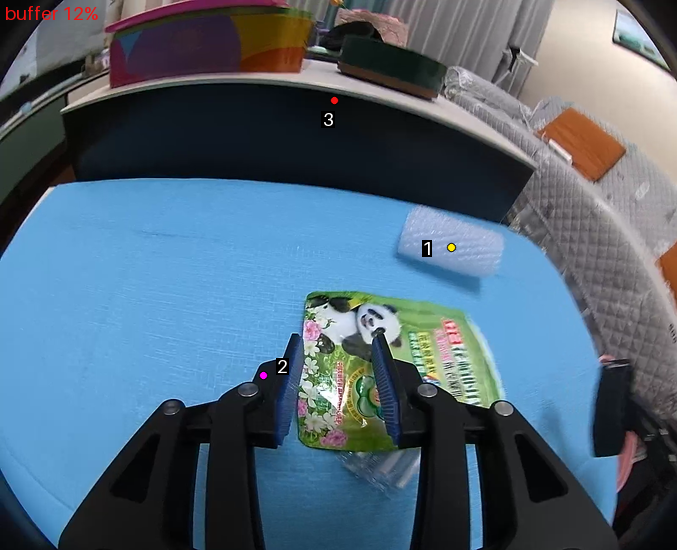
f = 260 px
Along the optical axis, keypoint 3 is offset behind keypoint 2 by 10 centimetres.
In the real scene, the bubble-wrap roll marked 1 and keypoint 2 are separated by 16 centimetres, point to point.
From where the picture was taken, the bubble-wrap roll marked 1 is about 19 centimetres away.
